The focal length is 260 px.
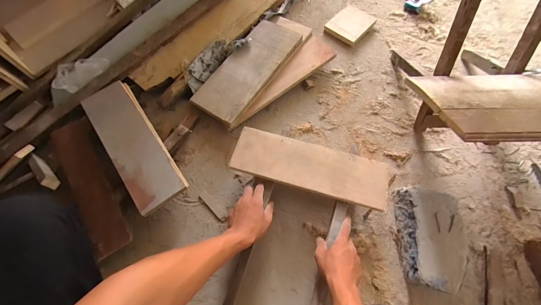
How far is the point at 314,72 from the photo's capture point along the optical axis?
747 millimetres

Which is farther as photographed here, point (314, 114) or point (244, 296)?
point (314, 114)

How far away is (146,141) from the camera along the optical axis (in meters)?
0.609

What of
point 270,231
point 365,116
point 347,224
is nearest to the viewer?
point 347,224

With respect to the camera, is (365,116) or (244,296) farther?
(365,116)

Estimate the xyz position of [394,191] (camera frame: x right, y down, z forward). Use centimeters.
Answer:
(30.5, 9.6, 63.4)

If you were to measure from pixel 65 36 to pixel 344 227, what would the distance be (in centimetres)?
94.7

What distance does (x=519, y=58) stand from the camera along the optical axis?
0.573 meters

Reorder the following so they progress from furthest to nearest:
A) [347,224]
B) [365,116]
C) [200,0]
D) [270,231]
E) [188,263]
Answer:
[200,0]
[365,116]
[270,231]
[347,224]
[188,263]

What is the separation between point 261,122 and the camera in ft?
2.339

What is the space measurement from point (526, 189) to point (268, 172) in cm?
64.1

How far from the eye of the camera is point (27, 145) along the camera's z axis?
0.632 m

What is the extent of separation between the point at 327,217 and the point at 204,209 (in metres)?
0.300

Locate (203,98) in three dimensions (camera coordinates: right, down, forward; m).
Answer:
(-0.181, -0.145, 0.696)

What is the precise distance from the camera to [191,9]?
0.808m

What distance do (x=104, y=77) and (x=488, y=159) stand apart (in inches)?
41.26

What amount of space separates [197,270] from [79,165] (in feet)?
1.574

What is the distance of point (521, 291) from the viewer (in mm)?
550

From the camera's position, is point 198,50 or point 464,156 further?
point 198,50

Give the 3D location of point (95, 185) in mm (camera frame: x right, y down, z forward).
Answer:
(-414, 78, 610)

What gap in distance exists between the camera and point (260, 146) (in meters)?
0.602

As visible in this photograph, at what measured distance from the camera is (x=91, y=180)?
0.615 m

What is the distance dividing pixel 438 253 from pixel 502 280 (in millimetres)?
186
